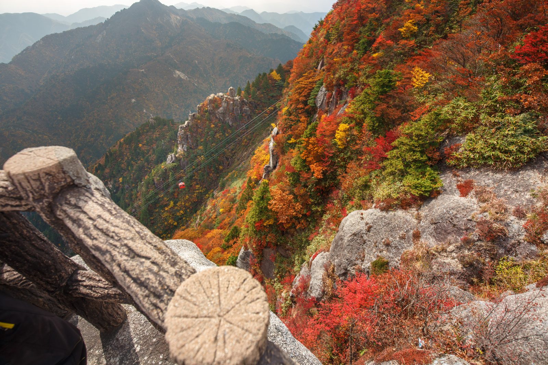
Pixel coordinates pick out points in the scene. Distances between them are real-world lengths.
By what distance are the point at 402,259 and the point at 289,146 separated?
17099 millimetres

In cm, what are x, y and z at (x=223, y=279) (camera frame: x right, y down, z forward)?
(-43, 83, 179)

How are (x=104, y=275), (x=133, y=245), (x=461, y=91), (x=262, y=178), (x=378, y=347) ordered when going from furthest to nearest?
(x=262, y=178)
(x=461, y=91)
(x=378, y=347)
(x=104, y=275)
(x=133, y=245)

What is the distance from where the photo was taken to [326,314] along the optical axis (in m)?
9.34

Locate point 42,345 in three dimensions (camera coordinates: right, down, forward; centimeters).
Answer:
(-313, 221, 285)

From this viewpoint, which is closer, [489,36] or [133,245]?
[133,245]

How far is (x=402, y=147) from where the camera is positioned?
33.2ft

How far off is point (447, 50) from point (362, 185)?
10.3 m

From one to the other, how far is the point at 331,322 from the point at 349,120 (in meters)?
13.2

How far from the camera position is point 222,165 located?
5644cm

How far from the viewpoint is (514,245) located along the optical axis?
22.1 ft

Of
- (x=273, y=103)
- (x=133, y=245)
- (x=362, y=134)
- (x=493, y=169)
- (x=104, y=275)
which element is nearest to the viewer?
(x=133, y=245)

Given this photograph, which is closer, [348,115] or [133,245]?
[133,245]

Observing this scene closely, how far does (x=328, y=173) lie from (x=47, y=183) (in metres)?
15.2

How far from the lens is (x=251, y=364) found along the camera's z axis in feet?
4.82

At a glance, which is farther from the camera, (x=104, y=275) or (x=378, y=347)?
(x=378, y=347)

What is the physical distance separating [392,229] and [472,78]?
8.82 meters

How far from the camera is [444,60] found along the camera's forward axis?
13.3m

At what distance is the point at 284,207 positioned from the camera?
53.3 feet

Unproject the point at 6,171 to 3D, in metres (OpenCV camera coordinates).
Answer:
(-2.72, -0.11, 2.13)

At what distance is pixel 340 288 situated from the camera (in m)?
9.04

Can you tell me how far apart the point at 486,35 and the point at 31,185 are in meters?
18.8

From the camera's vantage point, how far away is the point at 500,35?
1096cm
